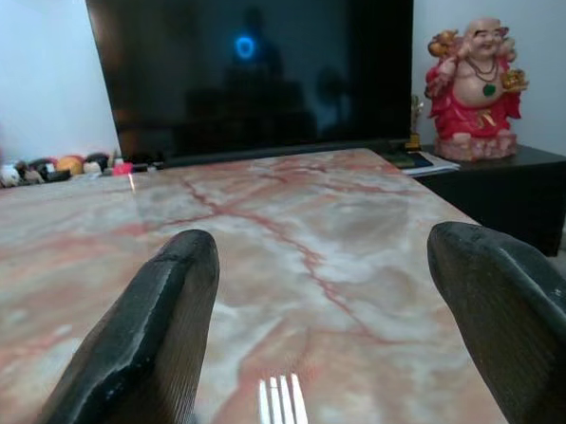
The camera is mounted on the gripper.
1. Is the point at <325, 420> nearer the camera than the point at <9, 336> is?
yes
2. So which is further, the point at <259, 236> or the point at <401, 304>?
Depth comparison of the point at <259, 236> and the point at <401, 304>: the farther is the point at <259, 236>.
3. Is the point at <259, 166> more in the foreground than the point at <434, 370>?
no
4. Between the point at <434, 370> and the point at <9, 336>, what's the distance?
Measured point to point, the point at <434, 370> and the point at <9, 336> are 32.7 cm apart.
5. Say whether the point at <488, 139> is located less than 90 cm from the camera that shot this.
no
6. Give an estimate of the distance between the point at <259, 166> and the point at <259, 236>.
distance from the point at <259, 166> to the point at <259, 236> is roughly 36.8 cm
